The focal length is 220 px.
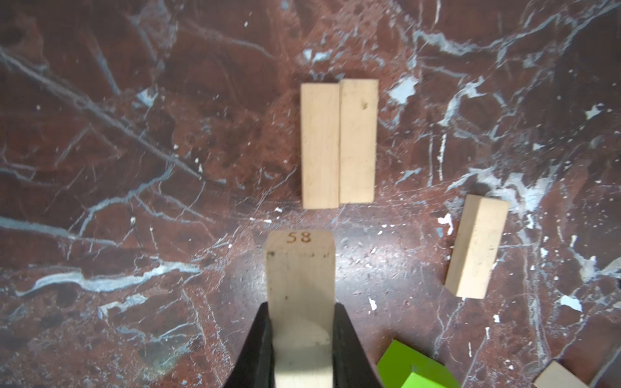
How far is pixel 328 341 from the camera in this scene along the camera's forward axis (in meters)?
0.084

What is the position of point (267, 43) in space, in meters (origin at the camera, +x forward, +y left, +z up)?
(0.143, 0.028, 0.092)

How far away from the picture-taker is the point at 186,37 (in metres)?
0.139

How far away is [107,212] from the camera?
152 millimetres

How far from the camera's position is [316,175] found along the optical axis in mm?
146

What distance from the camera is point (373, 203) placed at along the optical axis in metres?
0.169

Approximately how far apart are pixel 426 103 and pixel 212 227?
178 mm

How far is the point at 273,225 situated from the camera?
0.539 feet

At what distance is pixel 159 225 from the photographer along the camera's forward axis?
15.7 cm

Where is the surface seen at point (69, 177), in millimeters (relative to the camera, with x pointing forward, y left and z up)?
(146, 161, 10)

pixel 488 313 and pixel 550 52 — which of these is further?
pixel 488 313

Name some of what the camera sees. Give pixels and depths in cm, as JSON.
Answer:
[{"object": "plain light-wood plank", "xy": [300, 268], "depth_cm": 7.6}, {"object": "paired flat planks", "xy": [337, 144], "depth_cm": 14.4}]

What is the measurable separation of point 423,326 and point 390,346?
0.110 ft

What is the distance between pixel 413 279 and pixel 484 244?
0.059 metres

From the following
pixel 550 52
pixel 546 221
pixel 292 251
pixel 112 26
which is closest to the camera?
pixel 292 251

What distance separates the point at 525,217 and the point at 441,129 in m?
0.105

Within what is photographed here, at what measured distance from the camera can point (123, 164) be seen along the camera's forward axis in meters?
0.148

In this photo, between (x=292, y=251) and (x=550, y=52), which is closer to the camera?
(x=292, y=251)
